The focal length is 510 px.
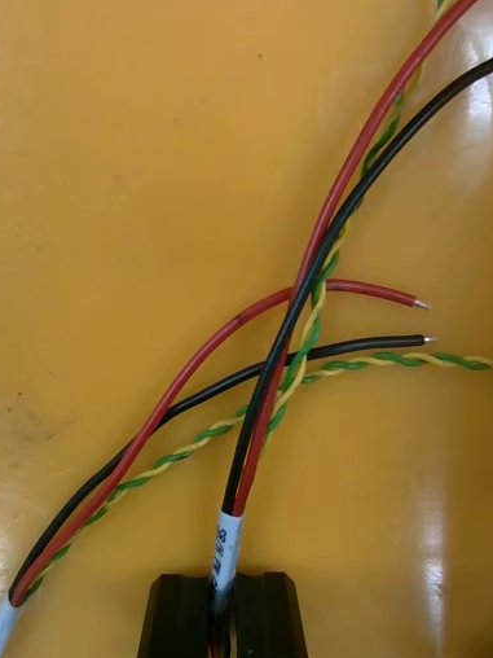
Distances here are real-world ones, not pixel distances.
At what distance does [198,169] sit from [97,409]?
4.5cm

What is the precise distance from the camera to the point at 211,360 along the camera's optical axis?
0.293ft

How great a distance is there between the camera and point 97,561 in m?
0.097

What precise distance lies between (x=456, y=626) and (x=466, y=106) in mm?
99

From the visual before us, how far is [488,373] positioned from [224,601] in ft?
0.211

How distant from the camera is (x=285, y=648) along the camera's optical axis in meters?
0.081

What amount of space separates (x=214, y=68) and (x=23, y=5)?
30mm

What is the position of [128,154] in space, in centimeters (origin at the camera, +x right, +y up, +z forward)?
(-1.9, 2.8, 8.1)

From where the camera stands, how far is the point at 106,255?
3.32 inches

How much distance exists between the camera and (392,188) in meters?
0.085

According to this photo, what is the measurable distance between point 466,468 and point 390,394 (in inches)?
0.85

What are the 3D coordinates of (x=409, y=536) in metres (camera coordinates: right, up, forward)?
(0.032, -0.040, 0.099)

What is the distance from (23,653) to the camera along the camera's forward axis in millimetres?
100

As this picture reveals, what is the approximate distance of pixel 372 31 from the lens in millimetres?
80

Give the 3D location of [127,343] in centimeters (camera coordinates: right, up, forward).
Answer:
(-2.1, -0.3, 8.8)

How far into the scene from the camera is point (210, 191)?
0.083 meters

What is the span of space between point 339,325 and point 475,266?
25 mm

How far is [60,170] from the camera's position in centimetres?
8.1
